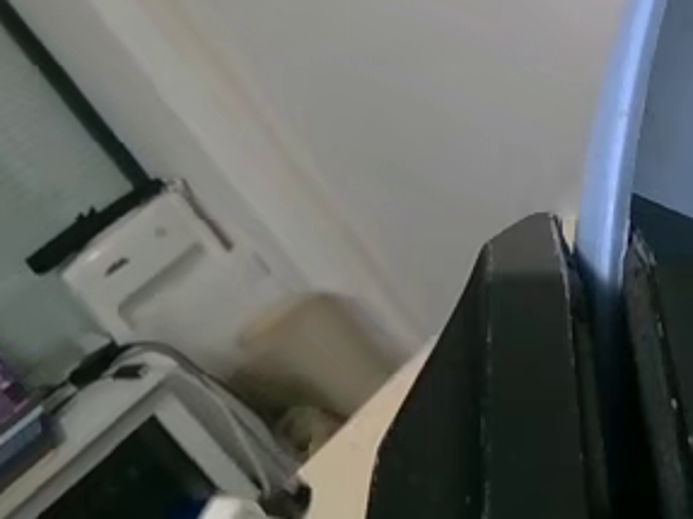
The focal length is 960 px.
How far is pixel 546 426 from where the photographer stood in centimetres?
6.4

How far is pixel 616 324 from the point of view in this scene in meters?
0.078

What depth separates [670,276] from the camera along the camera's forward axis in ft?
0.239

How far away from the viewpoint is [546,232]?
0.080 meters

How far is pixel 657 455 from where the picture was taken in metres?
0.066
